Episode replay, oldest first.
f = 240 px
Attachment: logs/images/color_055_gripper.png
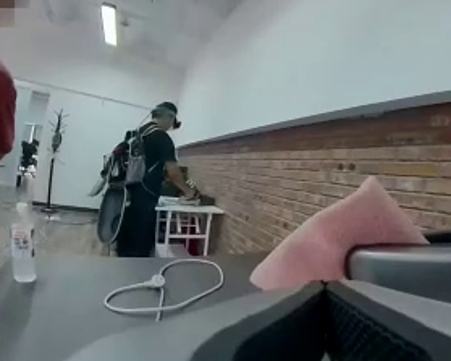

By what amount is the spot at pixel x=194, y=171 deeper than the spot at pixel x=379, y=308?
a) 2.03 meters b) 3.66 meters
b
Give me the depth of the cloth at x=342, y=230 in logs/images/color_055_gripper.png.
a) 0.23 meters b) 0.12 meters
b
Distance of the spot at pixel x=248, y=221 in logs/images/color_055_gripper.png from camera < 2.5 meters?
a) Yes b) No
a
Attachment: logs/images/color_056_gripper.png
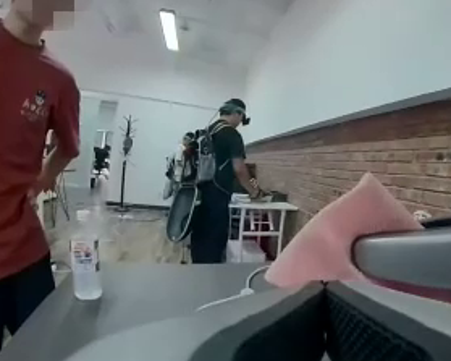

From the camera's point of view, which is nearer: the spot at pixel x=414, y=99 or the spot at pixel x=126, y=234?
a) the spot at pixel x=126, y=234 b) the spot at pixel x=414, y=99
b
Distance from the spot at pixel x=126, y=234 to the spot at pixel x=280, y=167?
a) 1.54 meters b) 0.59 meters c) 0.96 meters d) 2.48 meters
d
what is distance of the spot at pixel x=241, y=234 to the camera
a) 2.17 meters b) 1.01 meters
a
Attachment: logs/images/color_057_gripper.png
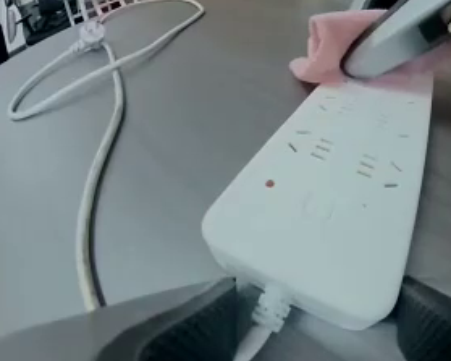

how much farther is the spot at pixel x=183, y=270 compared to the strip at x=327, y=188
0.02 meters
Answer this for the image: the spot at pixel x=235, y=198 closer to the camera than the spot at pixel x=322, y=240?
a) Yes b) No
b
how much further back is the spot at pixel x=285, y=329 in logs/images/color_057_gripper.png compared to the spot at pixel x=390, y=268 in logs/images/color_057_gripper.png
0.02 meters
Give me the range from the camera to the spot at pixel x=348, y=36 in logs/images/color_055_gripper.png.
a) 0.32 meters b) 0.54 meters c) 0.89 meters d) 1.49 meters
c
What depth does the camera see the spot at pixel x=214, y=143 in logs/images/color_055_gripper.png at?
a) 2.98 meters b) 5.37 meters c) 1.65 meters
a
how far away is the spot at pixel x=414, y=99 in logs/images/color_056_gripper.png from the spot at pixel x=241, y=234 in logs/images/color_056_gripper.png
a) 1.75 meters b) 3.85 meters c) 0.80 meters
a
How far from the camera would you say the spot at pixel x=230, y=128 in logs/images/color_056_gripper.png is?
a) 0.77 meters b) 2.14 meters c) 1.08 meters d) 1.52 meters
b
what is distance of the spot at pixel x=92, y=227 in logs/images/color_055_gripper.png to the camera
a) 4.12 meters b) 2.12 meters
a
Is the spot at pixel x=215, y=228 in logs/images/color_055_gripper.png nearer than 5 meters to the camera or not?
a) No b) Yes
b
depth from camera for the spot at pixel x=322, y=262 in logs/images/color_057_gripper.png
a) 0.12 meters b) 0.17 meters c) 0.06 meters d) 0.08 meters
d
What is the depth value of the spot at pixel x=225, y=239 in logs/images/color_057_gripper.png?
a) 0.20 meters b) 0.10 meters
b
